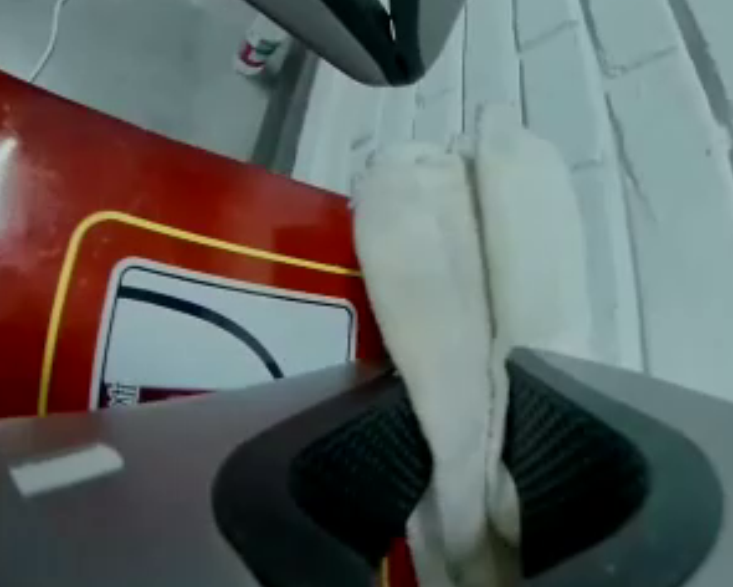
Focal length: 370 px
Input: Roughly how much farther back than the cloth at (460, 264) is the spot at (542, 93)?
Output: 11.4 centimeters
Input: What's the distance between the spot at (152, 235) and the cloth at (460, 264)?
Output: 7.5 centimeters
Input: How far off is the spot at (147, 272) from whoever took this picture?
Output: 8.6 centimeters
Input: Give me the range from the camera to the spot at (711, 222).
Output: 12.5 centimeters
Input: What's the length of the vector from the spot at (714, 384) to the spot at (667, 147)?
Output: 12.1 centimeters
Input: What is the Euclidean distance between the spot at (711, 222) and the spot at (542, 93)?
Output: 14.8 centimeters
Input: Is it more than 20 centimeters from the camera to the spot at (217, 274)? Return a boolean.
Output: False
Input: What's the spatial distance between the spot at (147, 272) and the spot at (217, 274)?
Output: 1.6 centimeters
